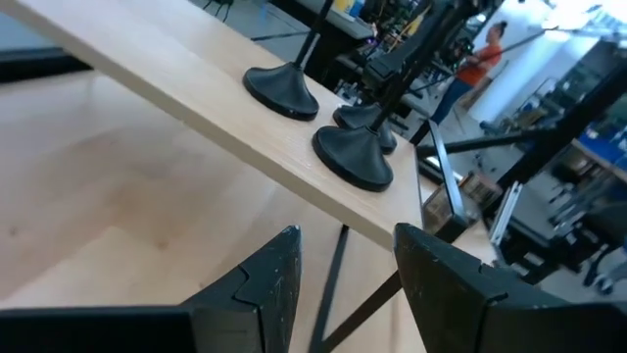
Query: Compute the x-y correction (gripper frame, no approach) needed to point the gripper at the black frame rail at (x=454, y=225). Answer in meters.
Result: right: 0.066 m and down: 0.028 m
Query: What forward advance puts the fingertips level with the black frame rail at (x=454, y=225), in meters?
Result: approximately 0.060 m
